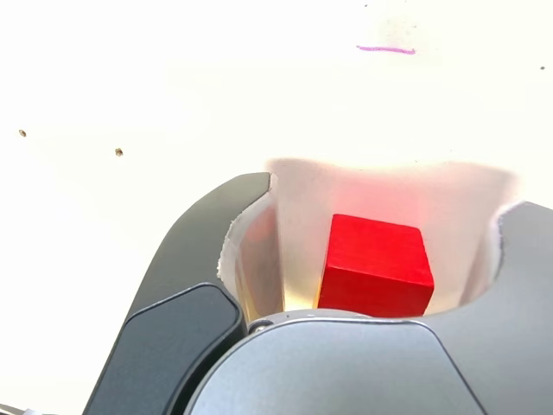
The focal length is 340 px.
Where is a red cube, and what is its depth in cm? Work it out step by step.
Pixel: (377, 276)
Endpoints: (326, 260), (432, 278)
Size in pixels = √((432 − 326)² + (278 − 260)²) = 108 px
True size ≈ 4.0 cm
Distance = focal length × true size ÷ size in pixels = 340 × 4.0 ÷ 108 = 12.6 cm
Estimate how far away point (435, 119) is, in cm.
12.9
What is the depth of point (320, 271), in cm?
17.7
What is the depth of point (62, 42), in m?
0.151
